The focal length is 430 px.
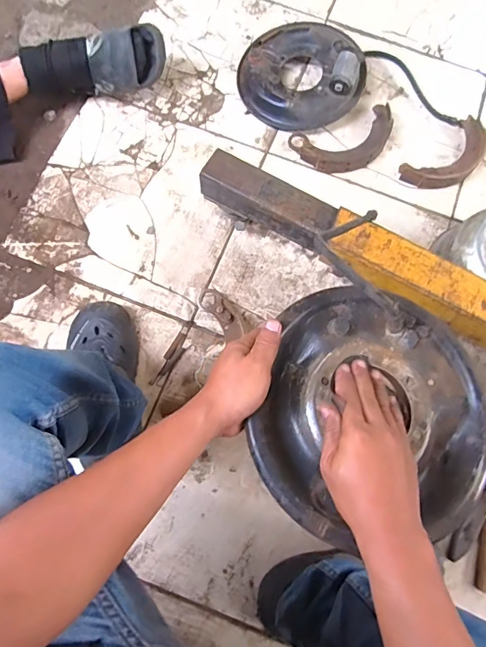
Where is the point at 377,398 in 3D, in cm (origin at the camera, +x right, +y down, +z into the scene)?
(12.9, 7.1, 41.9)

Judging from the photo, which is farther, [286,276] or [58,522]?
[286,276]

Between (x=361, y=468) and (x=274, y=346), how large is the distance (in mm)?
142

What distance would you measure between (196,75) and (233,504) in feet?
2.876

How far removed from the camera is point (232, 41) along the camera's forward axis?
965 millimetres

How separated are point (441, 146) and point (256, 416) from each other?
784 mm

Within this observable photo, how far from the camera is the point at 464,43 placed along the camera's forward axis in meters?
0.983

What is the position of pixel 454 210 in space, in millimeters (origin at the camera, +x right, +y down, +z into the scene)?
(431, -230, 869)

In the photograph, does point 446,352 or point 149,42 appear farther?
point 149,42

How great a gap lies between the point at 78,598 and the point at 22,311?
60.0 cm

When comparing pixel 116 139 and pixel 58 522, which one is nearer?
pixel 58 522

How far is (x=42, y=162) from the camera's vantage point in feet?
2.864

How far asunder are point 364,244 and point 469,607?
0.596 metres

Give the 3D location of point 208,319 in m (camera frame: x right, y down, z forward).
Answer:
(-0.062, -0.007, 0.794)

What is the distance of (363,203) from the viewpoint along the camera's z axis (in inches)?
34.74

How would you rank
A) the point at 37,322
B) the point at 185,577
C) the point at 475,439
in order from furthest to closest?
the point at 37,322, the point at 185,577, the point at 475,439

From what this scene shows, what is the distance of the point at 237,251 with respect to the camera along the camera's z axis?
2.743ft

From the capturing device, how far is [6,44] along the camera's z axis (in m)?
0.927

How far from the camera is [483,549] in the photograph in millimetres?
705

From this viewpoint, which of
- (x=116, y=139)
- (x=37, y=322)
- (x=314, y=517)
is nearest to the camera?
(x=314, y=517)

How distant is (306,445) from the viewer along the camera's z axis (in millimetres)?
452

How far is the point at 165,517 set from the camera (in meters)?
0.705

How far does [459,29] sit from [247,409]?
1.092 metres
